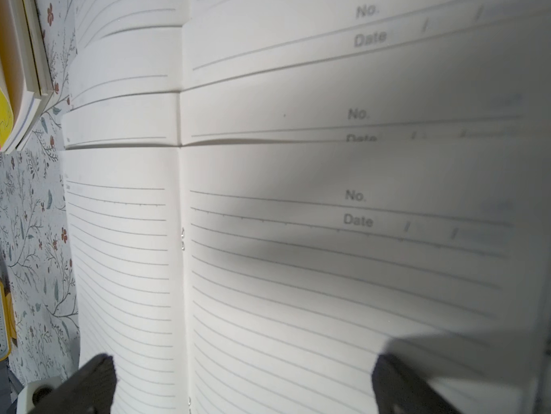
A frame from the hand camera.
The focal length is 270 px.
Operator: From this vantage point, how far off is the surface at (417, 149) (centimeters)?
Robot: 9.0 cm
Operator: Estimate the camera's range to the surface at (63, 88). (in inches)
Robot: 9.3 in
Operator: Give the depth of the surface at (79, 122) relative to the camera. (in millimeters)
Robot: 172 mm
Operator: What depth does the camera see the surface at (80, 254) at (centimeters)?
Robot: 19.4 cm
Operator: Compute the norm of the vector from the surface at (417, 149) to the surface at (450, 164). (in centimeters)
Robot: 1.0 cm
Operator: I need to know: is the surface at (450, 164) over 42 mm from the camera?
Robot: yes
